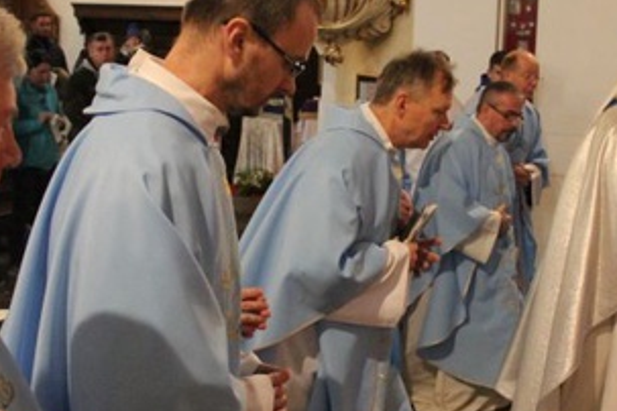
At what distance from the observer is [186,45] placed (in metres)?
2.48

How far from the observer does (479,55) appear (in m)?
8.05

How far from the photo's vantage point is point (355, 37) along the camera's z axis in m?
8.99

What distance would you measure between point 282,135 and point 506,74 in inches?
216

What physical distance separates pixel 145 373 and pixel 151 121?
0.47 m

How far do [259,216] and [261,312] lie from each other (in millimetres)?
1159

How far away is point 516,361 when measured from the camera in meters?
5.53

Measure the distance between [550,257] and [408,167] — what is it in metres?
2.40

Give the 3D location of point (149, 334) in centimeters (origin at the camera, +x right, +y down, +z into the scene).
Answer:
(-25, 21, 210)

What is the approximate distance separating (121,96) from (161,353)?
54 centimetres

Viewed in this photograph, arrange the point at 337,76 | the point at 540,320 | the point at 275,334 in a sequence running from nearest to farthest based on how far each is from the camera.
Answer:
the point at 275,334, the point at 540,320, the point at 337,76

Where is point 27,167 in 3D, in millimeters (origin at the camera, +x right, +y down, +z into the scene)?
(-1951, -261, 9296)

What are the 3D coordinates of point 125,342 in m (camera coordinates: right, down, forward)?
(-0.29, 0.22, 2.10)

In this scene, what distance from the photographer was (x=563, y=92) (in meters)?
7.71

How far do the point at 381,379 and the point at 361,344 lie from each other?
13cm

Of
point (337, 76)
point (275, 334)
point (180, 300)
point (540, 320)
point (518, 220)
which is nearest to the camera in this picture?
point (180, 300)

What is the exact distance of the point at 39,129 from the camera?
911 centimetres

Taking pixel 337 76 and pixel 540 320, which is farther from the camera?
pixel 337 76

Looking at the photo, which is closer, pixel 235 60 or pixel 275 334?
pixel 235 60

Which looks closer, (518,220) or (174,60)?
(174,60)

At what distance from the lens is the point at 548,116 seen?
776cm

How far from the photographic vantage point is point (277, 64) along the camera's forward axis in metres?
2.49

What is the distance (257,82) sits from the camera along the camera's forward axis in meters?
2.48
